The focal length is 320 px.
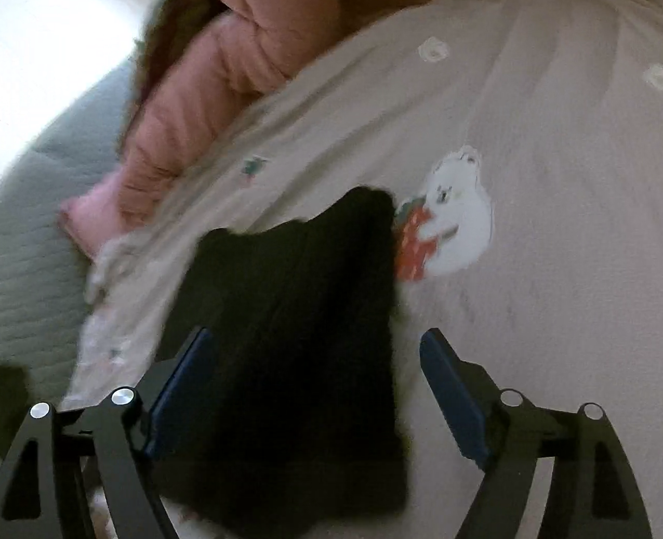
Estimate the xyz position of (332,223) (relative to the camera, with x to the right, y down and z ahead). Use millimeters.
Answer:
(1, -30, 210)

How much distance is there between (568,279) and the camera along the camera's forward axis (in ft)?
0.401

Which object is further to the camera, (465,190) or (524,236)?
(465,190)

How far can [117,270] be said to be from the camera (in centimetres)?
67.2

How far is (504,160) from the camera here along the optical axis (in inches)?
6.92

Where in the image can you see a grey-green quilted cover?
(7, 229)

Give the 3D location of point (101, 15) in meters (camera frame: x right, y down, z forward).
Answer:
(-1.564, -1.723, 1.218)

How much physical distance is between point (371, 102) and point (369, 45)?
119mm

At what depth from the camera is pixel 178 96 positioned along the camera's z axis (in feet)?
1.500

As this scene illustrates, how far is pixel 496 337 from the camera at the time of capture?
13.9cm

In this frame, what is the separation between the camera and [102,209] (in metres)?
0.744

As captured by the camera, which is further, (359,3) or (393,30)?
(359,3)

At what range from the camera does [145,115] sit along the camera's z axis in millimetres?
519

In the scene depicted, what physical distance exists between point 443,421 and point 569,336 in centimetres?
7.0

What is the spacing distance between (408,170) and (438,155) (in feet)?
0.088

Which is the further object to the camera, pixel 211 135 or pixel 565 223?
pixel 211 135

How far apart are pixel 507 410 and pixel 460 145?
19.2cm

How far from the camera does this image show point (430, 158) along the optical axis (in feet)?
0.728
